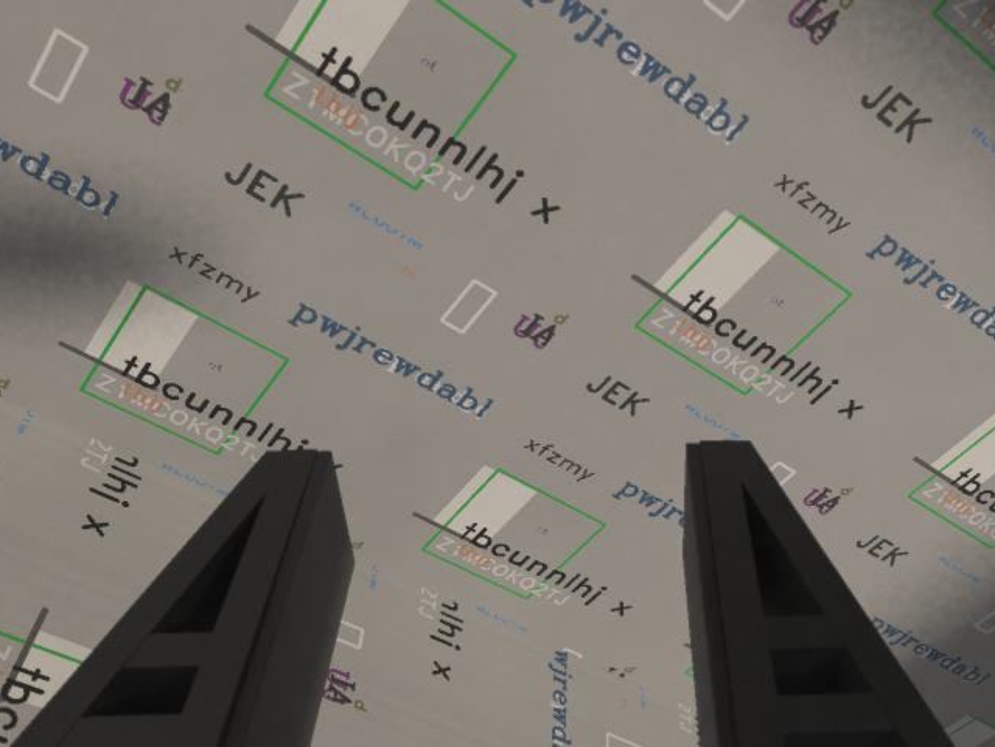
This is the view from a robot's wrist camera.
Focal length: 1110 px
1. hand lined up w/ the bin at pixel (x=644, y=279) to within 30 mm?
Yes
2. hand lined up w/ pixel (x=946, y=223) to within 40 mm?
No
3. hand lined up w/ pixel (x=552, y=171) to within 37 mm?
Yes
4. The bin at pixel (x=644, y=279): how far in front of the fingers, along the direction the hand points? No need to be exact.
Ignoring sideways offset, the bin at pixel (x=644, y=279) is ahead of the fingertips along the tool axis by 44 mm.
